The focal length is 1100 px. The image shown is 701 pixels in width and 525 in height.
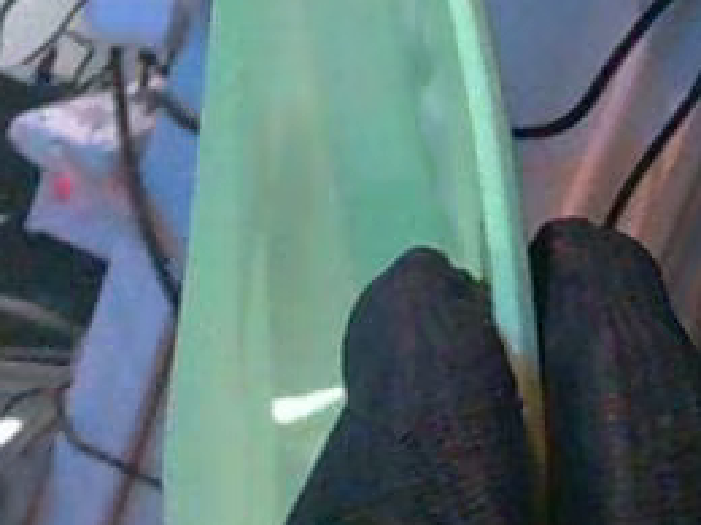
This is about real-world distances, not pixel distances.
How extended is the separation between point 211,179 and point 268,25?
0.139 ft

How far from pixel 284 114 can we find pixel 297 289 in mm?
34

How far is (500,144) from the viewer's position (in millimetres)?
90

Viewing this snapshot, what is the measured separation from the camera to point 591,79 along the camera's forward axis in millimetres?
499

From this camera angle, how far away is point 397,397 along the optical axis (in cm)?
7.3

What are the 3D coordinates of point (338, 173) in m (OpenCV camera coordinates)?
(-0.002, -0.015, 0.188)

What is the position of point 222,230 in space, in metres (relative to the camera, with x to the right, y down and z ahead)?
(-0.027, -0.007, 0.237)

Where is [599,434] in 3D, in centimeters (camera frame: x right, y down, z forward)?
(1.6, 1.1, 6.7)

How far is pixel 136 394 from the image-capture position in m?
0.545

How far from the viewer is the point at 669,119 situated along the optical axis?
0.487 m

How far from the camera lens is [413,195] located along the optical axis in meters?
0.152

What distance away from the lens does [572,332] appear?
77 mm

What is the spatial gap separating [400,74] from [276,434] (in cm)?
9.4

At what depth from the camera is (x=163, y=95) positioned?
50.1 centimetres

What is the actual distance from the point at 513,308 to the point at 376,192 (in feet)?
0.294

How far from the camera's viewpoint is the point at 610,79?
49.7cm

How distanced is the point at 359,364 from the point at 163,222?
0.455 metres

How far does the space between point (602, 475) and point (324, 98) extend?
0.135 m
